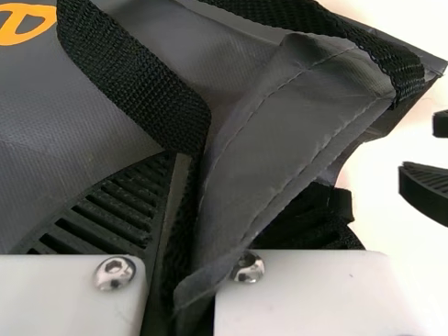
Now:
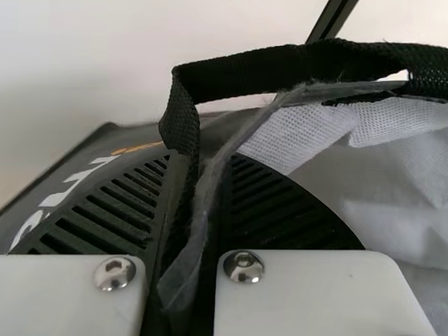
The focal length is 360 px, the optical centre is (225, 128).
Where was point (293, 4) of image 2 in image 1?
out of view
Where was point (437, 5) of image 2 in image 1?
out of view
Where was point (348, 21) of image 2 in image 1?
out of view
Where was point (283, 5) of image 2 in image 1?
out of view
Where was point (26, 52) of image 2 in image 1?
out of view
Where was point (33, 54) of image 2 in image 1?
out of view
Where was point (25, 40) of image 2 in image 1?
out of view
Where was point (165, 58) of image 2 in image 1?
out of view
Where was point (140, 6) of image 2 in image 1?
out of view
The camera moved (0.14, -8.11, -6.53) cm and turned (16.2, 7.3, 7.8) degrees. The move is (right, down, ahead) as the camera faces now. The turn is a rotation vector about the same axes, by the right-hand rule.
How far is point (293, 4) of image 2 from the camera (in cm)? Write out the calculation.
Same point in image 1: out of view, so can't triangulate
Depth by eye ≈ 38.1 cm
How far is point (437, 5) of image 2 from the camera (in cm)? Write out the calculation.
Same point in image 1: out of view, so can't triangulate
Depth by eye ≈ 44.6 cm
